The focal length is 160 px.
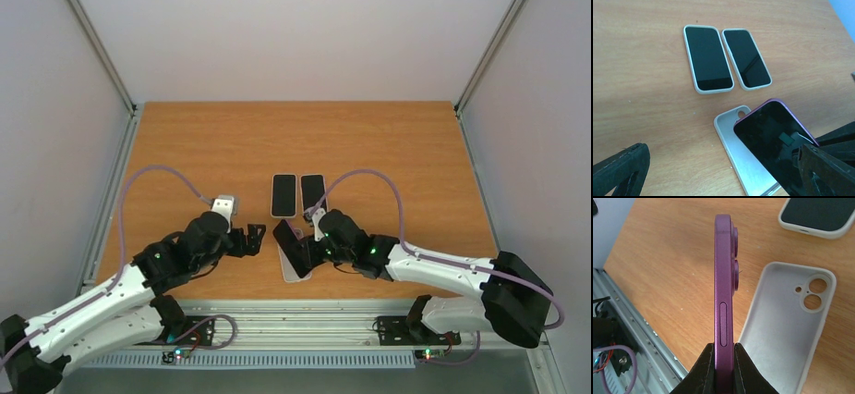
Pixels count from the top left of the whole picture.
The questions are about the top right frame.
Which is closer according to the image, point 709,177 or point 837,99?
point 709,177

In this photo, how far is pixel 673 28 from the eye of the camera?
0.323 metres

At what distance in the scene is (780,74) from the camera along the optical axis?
382 millimetres

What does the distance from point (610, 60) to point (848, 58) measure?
661 millimetres

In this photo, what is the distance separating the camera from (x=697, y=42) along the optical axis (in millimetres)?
317

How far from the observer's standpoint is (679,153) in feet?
0.786

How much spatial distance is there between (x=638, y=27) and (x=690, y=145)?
237 mm

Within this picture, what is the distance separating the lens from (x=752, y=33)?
40.3 cm

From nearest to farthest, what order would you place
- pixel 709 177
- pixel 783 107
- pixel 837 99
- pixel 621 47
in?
pixel 783 107
pixel 709 177
pixel 621 47
pixel 837 99

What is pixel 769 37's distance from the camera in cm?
42.2

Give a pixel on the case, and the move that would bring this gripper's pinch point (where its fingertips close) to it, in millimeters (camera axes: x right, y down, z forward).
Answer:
[746,163], offset (40, 78, 172)

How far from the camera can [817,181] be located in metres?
0.081

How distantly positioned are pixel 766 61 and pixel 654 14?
0.261 m

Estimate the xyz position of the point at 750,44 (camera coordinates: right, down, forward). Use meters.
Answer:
(0.065, -0.121, 0.368)

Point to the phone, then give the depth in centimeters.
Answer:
[773, 138], 18.4 centimeters

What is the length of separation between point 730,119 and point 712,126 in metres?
0.037

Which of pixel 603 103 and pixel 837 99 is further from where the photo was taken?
pixel 837 99

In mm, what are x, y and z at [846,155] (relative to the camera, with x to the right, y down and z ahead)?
(116, 55, 148)

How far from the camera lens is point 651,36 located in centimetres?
29.8
